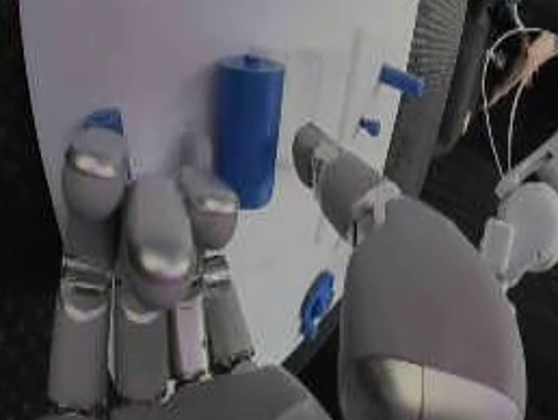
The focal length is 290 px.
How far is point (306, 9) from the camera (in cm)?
16.9
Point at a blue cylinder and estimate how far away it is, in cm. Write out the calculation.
Position in the image: (251, 126)
Opposite edges: (214, 129), (278, 135)
Size in pixels = √((278 - 214)² + (135 - 129)²) = 64 px
Real size ≈ 3.1 cm
Distance = focal length · real size / size in pixels = 290 · 3.1 / 64 = 14.0 cm
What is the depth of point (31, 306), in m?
0.11
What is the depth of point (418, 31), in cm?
33.3
